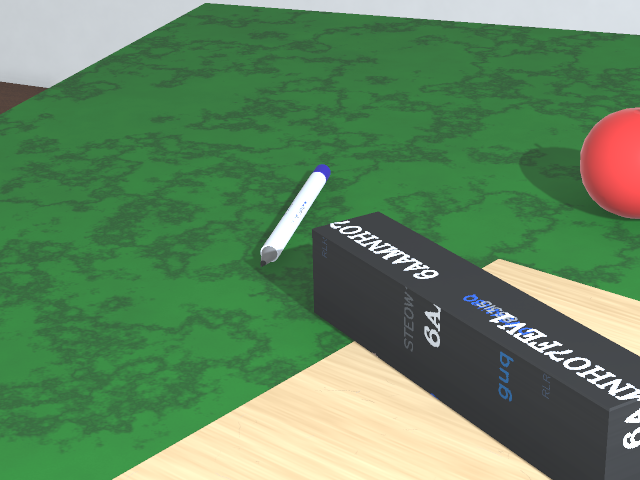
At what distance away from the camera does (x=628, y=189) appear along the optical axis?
0.786m

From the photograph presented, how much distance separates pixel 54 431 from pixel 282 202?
0.920 ft

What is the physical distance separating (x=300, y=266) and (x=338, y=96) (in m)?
0.308

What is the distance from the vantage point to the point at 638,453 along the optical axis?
0.541 m

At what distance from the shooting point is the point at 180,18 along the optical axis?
4.171ft

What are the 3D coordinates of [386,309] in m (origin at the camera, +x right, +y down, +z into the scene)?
(0.031, 0.032, 0.646)

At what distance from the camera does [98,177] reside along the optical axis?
0.898 metres

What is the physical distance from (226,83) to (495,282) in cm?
50.0

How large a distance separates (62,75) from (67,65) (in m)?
0.034

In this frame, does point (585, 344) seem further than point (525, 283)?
No

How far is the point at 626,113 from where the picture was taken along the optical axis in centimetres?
80.2

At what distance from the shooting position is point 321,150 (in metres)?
0.937

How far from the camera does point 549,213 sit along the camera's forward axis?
82.7cm

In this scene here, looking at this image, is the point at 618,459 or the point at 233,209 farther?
the point at 233,209

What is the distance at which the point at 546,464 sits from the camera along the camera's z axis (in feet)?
1.855

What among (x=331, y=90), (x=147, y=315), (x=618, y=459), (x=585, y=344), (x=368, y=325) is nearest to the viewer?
(x=618, y=459)

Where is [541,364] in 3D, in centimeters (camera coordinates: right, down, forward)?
(8.8, 5.0, 55.6)
